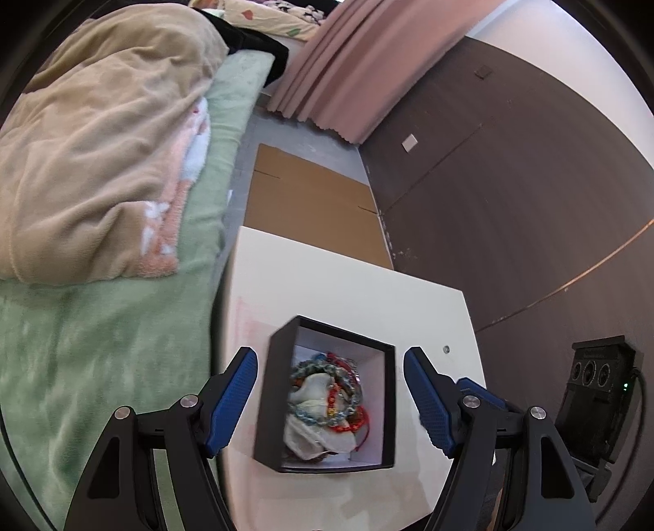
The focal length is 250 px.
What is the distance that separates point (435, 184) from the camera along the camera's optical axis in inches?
39.22

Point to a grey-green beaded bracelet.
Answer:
(352, 388)

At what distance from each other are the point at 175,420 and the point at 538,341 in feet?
2.744

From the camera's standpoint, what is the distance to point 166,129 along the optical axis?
0.226 meters

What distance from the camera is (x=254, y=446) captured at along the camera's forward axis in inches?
6.66

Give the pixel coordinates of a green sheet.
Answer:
[102,360]

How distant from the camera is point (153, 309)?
17.9 cm

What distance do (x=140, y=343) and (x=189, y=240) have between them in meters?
0.117

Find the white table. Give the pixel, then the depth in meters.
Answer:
(348,286), 0.313 meters

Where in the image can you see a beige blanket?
[102,143]

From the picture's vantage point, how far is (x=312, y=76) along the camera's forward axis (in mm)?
1019

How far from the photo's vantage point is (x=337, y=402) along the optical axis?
0.660ft

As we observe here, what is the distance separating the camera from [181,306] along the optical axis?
19.8 cm

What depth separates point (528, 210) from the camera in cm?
62.0

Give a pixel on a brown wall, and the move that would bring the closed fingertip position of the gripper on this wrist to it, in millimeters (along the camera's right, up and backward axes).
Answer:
[531,184], offset (695, 377, -473)

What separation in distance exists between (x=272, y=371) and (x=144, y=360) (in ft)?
0.361

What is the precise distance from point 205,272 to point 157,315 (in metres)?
0.068

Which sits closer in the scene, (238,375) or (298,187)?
(238,375)

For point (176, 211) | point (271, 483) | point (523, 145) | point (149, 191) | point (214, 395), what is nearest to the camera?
point (214, 395)

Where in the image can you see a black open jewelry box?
[390, 409]

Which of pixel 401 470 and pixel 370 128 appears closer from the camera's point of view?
pixel 401 470

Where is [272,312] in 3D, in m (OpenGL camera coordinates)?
(-0.056, -0.028, -0.241)

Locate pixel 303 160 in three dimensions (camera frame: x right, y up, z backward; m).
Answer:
(-0.132, 0.643, -1.192)
